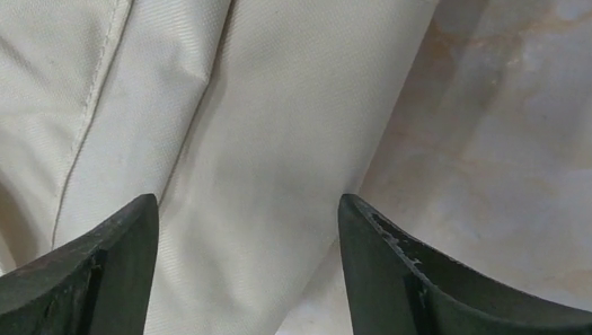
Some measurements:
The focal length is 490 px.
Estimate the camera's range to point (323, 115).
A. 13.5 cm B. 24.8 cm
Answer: A
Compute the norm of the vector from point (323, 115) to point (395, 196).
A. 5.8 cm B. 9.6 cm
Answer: A
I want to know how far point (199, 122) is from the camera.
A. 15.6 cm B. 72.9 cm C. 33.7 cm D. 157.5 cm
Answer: A
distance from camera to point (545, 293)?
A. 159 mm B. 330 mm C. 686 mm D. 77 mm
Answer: A
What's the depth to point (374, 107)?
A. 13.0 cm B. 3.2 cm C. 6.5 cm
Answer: A
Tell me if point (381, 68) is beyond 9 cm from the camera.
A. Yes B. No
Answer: A
